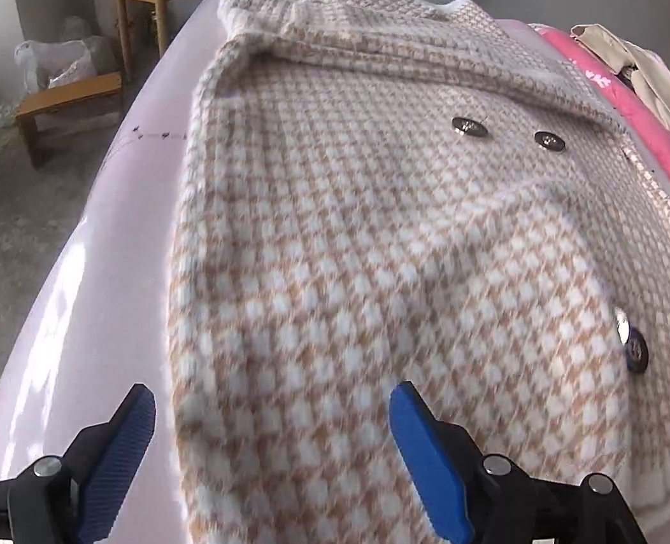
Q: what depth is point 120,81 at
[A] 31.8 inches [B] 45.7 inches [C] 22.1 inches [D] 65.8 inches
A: A
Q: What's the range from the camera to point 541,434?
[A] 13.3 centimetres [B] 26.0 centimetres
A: A
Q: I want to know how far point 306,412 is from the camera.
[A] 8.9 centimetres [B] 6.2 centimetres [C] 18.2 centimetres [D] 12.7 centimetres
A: D
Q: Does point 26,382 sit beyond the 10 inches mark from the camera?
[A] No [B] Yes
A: A
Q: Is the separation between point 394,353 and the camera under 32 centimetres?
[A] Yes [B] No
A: A
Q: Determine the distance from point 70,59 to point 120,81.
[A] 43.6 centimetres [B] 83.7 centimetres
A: A
